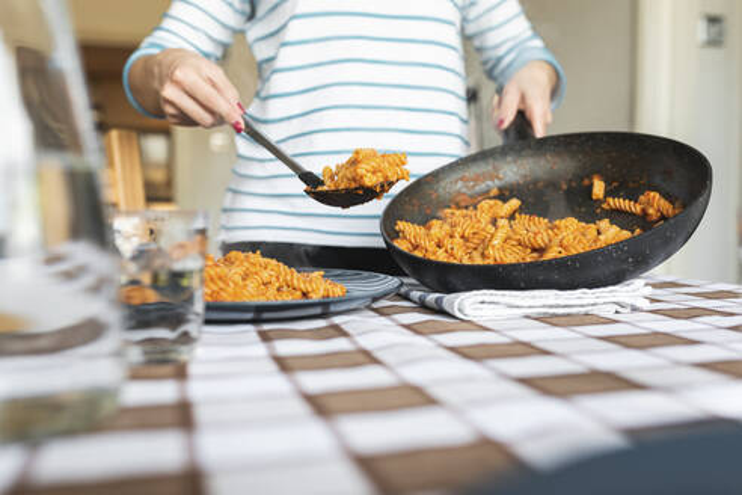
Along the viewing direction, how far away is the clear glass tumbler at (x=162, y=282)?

59 centimetres

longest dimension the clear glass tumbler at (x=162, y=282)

10 centimetres

